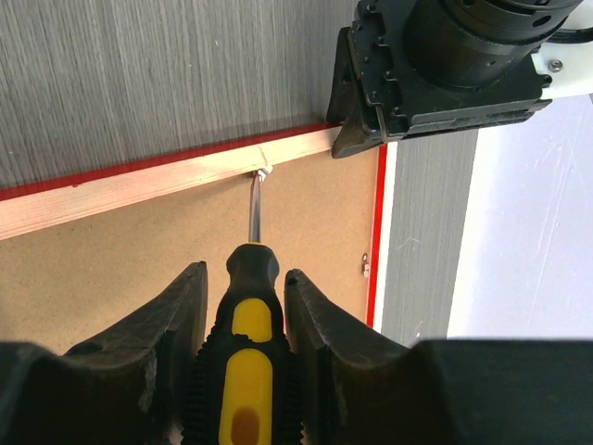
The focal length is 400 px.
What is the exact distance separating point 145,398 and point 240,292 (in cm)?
5.8

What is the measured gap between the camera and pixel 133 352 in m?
0.070

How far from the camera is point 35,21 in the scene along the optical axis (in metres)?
0.156

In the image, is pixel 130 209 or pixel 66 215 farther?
pixel 130 209

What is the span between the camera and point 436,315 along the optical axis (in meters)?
0.610

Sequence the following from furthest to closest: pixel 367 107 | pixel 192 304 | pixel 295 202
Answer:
pixel 295 202 > pixel 367 107 > pixel 192 304

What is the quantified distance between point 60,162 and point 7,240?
42 millimetres

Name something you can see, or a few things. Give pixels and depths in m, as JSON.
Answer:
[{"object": "screwdriver", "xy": [250, 316], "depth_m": 0.114}, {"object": "backing board", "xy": [145, 251], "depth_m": 0.214}]

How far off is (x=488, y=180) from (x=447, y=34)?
1.465 ft

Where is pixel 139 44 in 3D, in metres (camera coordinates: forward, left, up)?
(0.191, 0.078, 0.088)

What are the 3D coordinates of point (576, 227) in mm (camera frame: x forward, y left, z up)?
(534, -346, -7)

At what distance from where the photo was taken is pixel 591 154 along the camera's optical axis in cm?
50.2

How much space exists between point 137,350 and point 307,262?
0.256 meters

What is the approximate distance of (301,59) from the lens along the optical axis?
0.905 ft

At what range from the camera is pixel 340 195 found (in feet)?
1.094

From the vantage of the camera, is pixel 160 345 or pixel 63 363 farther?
pixel 160 345

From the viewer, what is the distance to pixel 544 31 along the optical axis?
0.562ft

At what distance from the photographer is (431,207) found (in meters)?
0.496
